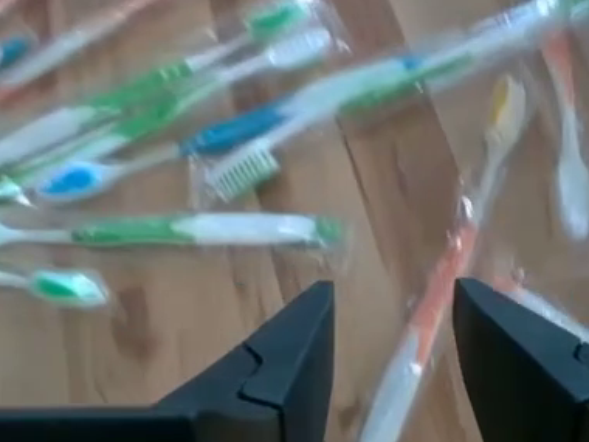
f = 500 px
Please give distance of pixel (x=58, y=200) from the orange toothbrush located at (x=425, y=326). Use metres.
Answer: That's roughly 0.175 m.
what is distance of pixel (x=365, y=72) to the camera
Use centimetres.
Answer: Close to 22.8 cm.
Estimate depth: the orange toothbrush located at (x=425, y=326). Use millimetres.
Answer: Its depth is about 191 mm.
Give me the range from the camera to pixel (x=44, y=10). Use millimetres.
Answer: Around 291 mm.
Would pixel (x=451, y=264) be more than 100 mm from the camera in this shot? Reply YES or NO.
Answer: YES
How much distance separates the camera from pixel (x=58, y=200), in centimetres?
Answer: About 24.5 cm.
